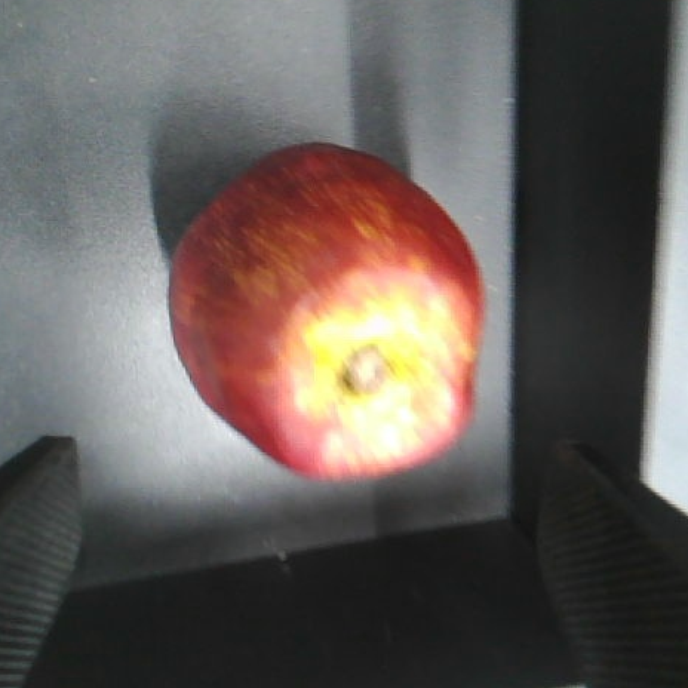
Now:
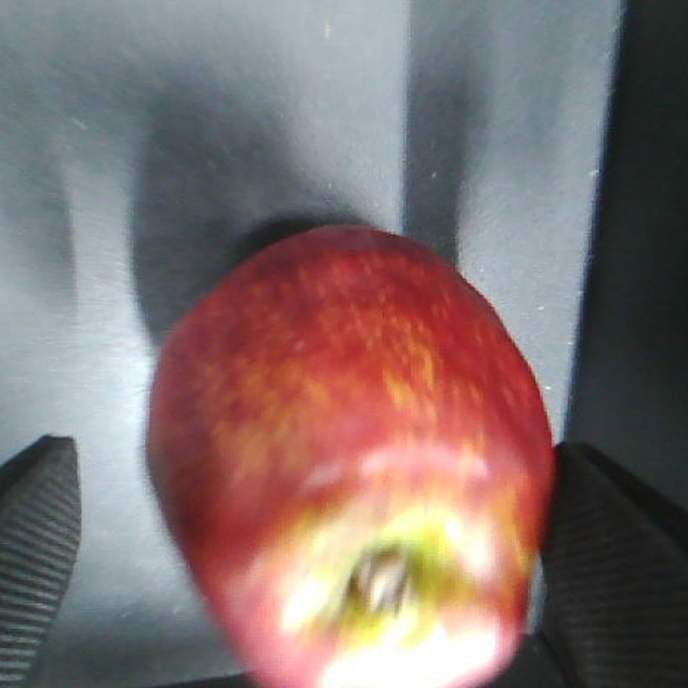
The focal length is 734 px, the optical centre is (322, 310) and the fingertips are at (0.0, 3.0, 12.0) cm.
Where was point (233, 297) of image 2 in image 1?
[234, 196]
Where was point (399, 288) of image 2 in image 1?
[358, 172]
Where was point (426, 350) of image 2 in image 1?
[382, 206]
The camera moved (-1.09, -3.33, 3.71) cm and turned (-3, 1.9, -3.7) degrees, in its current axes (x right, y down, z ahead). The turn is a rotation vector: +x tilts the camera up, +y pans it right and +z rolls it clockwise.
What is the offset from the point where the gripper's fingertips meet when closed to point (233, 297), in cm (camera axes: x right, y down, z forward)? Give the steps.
Match in image 1: (234, 196)
Lens distortion: small
Without the rotation = (234, 196) rotated by (3, -1.9, 3.7) degrees = (217, 149)
Disparity in y = 149 - 297 = -148 px
Pixels from centre = 149 - 310 = -161 px
Depth = (focal length · move down - pixels from centre · move ahead) / disparity = (734 · (-3.33) - (-161) · 3.71) / (-148) = (-2444.22 - (-597.31)) / (-148) = -1846.91 / (-148) = 12.5 cm
Right of the camera = (x - centre x) · depth / focal length = (233 - 322) · 12.5 / 734 = -1.5 cm
Down from the camera = (y - centre y) · depth / focal length = (297 - 310) · 12.5 / 734 = -0.2 cm
From the fingertips = (right, down, depth) - fingertips = (-1.5, -0.2, 12.5) - (0.0, 3.0, 12.0) = (-1.5, -3.2, 0.5) cm
Would closing now pinch that exact spot? no
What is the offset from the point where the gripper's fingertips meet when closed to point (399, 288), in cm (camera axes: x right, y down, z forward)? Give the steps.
Match in image 1: (358, 172)
Lens distortion: small
Without the rotation = (358, 172) rotated by (3, -1.9, 3.7) degrees = (344, 134)
Disparity in y = 134 - 288 = -154 px
Pixels from centre = 134 - 310 = -176 px
Depth = (focal length · move down - pixels from centre · move ahead) / disparity = (734 · (-3.33) - (-176) · 3.71) / (-154) = (-2444.22 - (-652.96)) / (-154) = -1791.26 / (-154) = 11.6 cm
Right of the camera = (x - centre x) · depth / focal length = (399 - 322) · 11.6 / 734 = 1.2 cm
Down from the camera = (y - centre y) · depth / focal length = (288 - 310) · 11.6 / 734 = -0.3 cm
From the fingertips = (right, down, depth) - fingertips = (1.2, -0.3, 11.6) - (0.0, 3.0, 12.0) = (1.2, -3.3, -0.4) cm
Would closing now pinch that exact spot? no
